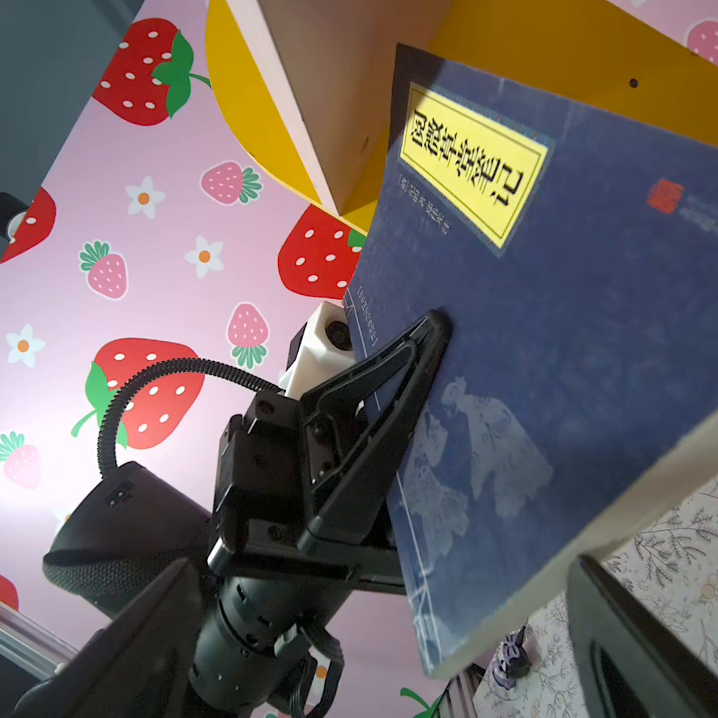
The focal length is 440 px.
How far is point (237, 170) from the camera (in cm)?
71.1
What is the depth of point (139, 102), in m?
0.713
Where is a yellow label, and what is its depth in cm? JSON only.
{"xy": [479, 160], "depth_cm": 15.2}
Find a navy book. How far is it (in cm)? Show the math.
Position in the image: (661, 287)
Endpoints: (522, 622), (680, 137)
Span in the image = sqrt((680 - 522)^2 + (622 - 137)^2) = 510 px
True span ≈ 10.8 cm
Depth = focal length * true span / span in the image = 440 * 10.8 / 510 = 9.3 cm
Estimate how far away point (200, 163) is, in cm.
71.0
